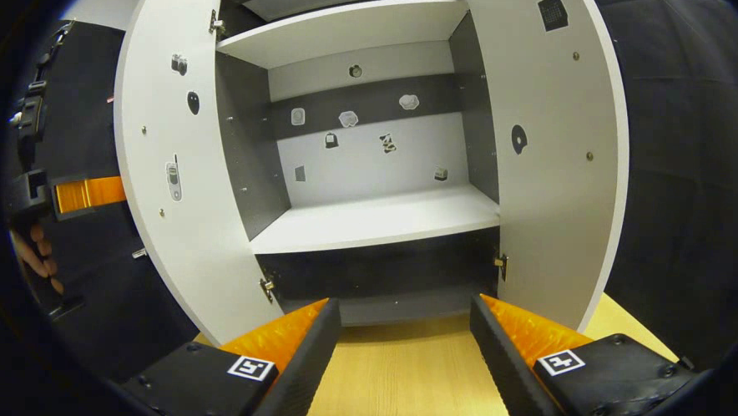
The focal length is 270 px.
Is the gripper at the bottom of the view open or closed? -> The gripper is open, with a wide gap between its two jaws.
Depth check: which is nearer the camera, point (x=596, y=219) or the white shoe cabinet @ (x=366, y=26)? -> Point (x=596, y=219)
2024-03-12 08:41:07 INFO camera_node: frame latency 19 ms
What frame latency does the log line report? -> 19 ms
Compute the depth of point (x=446, y=2) in camera coordinates. -> 33.1 cm
Depth estimate for point (x=466, y=167), please. -> 65.6 cm
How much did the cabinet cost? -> The photo can't show what the cabinet cost, so I can't tell.
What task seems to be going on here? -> Possibly opening or reaching into a cabinet.
